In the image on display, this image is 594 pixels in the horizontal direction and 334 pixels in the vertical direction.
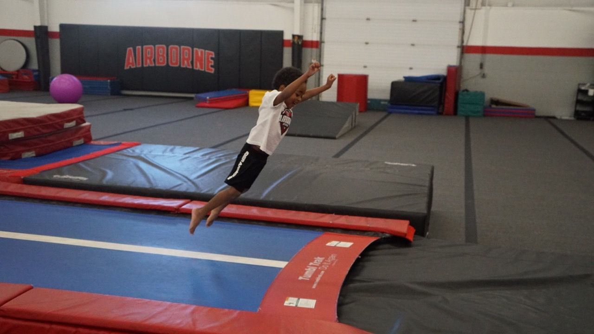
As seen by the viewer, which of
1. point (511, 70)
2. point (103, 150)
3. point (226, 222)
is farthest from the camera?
point (511, 70)

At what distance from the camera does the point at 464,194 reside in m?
5.23

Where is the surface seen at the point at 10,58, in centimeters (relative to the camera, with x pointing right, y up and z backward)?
(-804, 305, -1478)

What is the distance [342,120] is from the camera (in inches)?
346

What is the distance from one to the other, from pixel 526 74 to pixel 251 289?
11.0 m

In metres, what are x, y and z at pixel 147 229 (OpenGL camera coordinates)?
(-1.01, -0.42, -3.54)

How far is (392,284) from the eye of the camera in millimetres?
2682

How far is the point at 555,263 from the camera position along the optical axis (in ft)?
9.96

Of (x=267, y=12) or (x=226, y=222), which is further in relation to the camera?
(x=267, y=12)

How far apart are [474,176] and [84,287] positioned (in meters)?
4.59

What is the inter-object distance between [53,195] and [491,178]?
175 inches

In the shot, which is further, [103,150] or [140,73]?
[140,73]

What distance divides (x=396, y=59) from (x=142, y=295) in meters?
10.9

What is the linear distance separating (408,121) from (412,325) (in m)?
8.74

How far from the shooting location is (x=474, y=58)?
1209cm

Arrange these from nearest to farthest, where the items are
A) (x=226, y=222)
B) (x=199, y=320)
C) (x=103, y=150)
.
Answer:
(x=199, y=320), (x=226, y=222), (x=103, y=150)

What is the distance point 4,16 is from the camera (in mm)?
14867

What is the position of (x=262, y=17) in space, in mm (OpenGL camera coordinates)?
(-854, 3736, -13188)

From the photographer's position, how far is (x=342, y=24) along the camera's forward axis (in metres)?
12.7

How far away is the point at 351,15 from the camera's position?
41.4ft

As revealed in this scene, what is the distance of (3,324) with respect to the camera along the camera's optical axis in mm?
2234

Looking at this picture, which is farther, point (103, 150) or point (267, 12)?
point (267, 12)

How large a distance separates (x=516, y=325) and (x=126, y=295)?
1.79m
